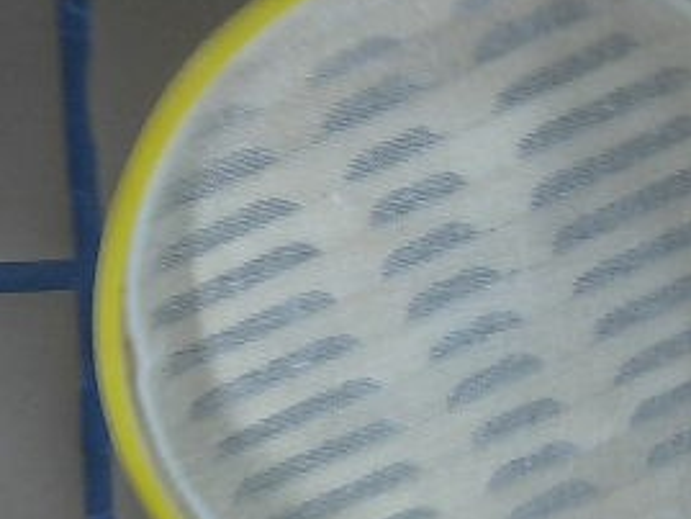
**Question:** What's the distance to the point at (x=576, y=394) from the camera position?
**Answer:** About 38.5 cm.

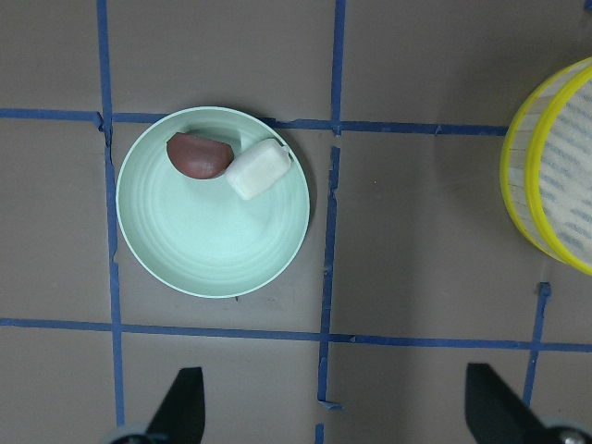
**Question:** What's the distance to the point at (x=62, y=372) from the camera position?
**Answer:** About 50.7 cm.

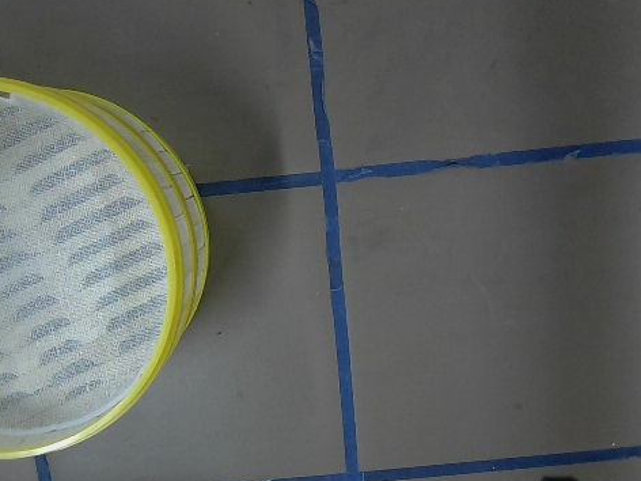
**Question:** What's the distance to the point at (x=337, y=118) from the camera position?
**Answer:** About 45.8 cm.

